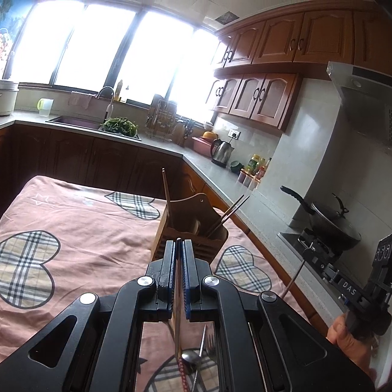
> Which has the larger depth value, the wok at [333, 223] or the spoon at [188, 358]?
The wok
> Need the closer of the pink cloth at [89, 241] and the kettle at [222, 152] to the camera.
The pink cloth
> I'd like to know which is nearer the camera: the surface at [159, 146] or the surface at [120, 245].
The surface at [120, 245]
